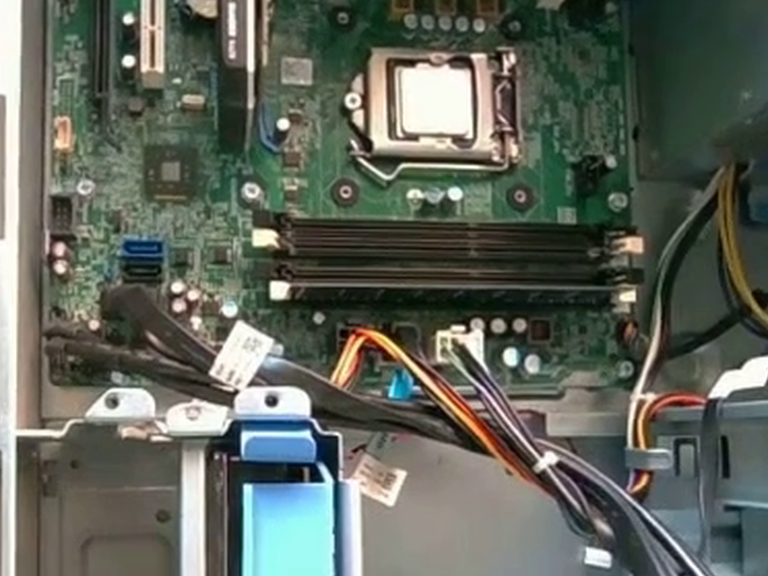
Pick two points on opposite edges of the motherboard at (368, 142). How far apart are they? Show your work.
Actual size ~ 24.4 cm
Endpoints: (50, 142), (628, 142)
Size in the image = 628 - 50 = 578 px
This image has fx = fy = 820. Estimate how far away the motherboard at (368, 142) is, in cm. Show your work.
Distance = focal length * actual size / size in the image = 820 * 24.4 / 578 = 34.6 cm
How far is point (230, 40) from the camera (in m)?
0.264
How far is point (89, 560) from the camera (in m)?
0.330
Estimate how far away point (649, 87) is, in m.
0.353
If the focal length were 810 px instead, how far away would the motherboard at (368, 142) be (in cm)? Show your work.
Distance = focal length * actual size / size in the image = 810 * 24.4 / 578 = 34.2 cm
